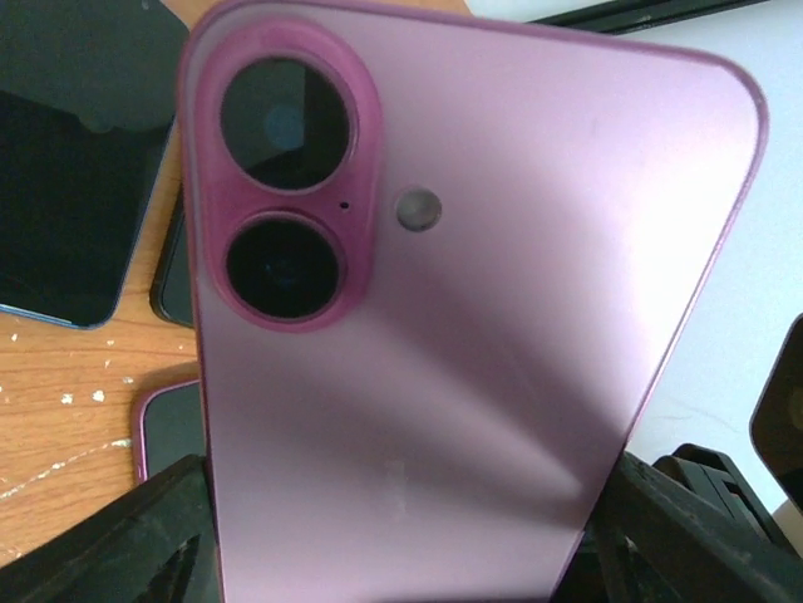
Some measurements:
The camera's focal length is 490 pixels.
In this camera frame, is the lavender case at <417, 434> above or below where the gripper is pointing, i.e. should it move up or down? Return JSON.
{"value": "up"}
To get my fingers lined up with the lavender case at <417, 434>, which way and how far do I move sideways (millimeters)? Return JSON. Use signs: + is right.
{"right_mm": 2}
